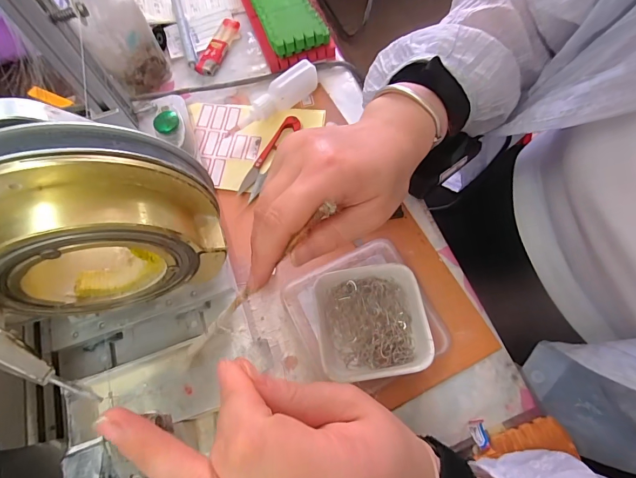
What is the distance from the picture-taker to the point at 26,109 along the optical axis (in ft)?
0.46

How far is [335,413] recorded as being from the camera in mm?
165

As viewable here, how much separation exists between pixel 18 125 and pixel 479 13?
1.003 feet

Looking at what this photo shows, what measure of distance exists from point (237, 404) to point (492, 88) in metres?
0.28

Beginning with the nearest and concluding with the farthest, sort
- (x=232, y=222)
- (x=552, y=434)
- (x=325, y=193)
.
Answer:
(x=325, y=193)
(x=552, y=434)
(x=232, y=222)

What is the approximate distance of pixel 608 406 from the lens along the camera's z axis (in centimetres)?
33.0

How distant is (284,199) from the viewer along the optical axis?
200mm

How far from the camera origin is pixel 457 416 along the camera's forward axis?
0.27 m

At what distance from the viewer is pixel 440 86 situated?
0.26 meters

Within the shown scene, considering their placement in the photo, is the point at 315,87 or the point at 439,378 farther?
the point at 315,87

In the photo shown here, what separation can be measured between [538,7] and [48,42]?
357 mm

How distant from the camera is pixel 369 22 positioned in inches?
49.58

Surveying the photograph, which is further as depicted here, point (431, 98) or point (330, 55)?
point (330, 55)

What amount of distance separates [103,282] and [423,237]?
25.0cm

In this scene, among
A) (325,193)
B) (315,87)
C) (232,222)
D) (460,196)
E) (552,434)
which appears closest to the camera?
(325,193)

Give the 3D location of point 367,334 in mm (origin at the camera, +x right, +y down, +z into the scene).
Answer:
(39, 74, 281)

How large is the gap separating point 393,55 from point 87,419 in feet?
1.16

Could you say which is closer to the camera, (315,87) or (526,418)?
(526,418)

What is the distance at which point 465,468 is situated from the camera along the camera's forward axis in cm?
19.0

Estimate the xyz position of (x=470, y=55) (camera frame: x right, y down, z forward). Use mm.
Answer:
(113, -136, 267)

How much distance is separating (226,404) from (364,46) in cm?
136.6

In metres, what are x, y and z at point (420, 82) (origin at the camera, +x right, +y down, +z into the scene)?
(0.074, -0.113, 0.261)

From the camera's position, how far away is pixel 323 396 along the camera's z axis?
0.542ft
